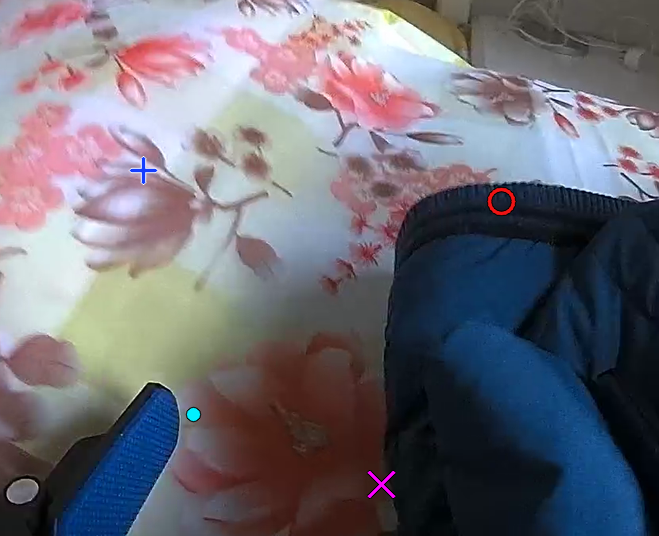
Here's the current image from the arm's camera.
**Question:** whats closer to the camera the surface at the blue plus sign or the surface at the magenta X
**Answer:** the surface at the magenta X

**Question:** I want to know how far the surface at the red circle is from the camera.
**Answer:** 14.0cm

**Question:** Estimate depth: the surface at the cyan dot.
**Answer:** 14.1cm

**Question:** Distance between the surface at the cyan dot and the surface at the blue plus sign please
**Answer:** 9.9cm

